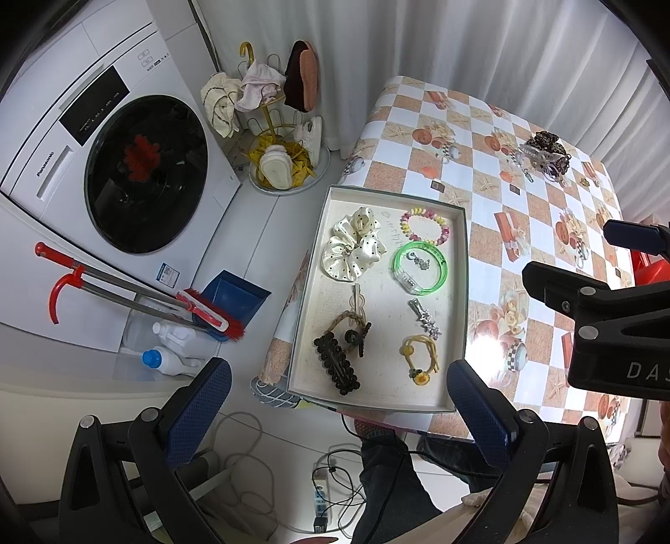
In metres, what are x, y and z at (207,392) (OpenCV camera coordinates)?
(-0.050, 0.041, 0.084)

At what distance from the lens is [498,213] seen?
15.16 inches

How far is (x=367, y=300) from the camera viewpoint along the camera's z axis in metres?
0.34

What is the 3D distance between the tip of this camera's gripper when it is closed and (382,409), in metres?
0.19

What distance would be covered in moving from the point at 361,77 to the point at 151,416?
1044 millimetres

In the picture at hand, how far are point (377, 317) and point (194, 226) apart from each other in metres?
0.84

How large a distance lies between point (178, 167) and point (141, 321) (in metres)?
0.54

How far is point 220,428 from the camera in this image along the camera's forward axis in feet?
2.65

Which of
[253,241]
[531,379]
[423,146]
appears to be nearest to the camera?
[531,379]

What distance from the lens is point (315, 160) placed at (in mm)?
1043

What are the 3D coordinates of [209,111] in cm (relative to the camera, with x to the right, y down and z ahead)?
(-43.5, -58.9, 64.2)

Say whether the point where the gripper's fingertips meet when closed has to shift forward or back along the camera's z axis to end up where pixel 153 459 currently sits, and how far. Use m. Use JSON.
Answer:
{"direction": "back", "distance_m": 0.087}

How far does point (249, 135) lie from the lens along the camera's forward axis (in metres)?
1.22

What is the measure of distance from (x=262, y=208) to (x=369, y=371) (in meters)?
0.96

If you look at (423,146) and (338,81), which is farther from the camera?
(338,81)

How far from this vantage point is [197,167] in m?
0.75

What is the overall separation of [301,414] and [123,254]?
787mm

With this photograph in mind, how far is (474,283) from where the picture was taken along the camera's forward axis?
350mm

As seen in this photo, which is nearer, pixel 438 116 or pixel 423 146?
pixel 423 146

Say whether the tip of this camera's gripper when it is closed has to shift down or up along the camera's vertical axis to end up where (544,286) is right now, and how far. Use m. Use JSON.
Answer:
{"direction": "up", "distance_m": 0.034}

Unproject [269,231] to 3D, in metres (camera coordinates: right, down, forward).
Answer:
(-0.287, -0.228, 1.042)

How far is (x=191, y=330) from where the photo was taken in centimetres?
74.1

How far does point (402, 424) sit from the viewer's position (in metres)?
0.30

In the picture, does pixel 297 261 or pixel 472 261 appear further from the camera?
pixel 297 261

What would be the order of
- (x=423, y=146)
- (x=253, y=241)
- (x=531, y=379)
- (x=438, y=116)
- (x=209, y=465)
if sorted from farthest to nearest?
1. (x=253, y=241)
2. (x=209, y=465)
3. (x=438, y=116)
4. (x=423, y=146)
5. (x=531, y=379)

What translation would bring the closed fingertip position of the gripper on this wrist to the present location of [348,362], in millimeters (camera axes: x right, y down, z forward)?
(13, 61, 181)

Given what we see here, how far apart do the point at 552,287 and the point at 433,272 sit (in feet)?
0.88
